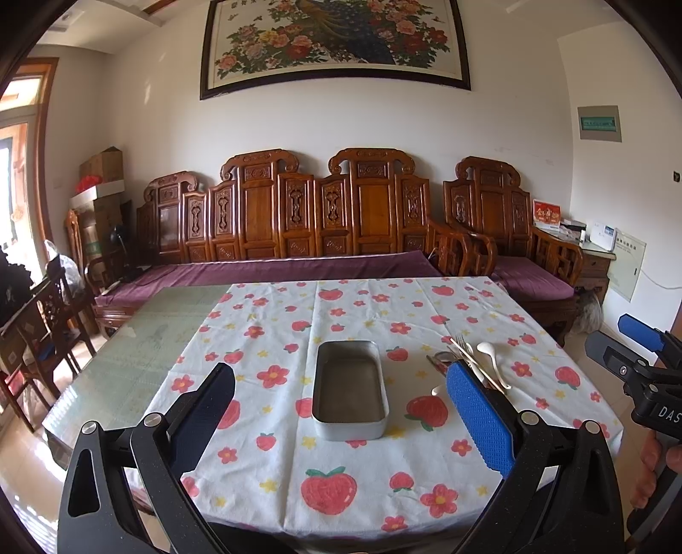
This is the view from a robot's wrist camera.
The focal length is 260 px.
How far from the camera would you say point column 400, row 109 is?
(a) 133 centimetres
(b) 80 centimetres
a
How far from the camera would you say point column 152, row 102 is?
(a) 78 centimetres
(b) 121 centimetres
b
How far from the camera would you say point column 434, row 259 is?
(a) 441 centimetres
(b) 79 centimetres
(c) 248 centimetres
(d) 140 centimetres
d
